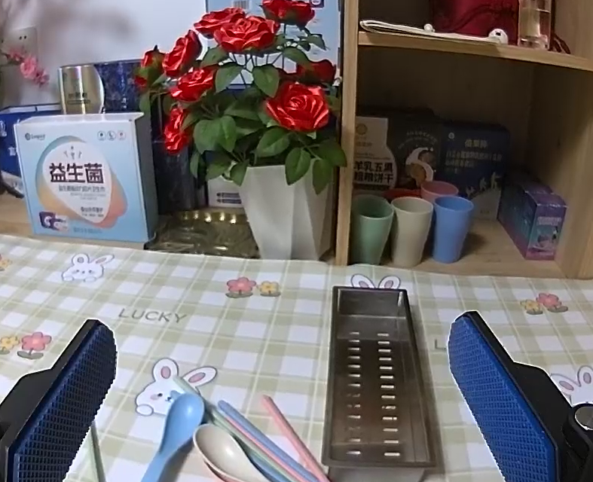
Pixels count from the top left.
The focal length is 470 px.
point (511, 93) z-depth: 90cm
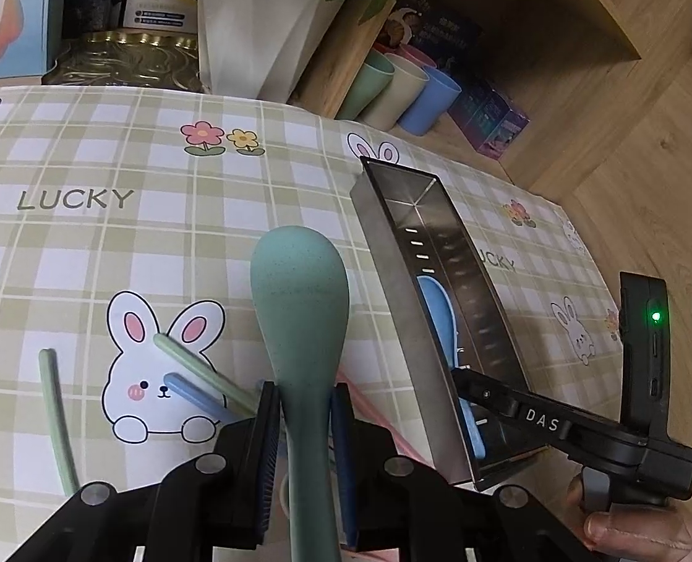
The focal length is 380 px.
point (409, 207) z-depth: 40cm
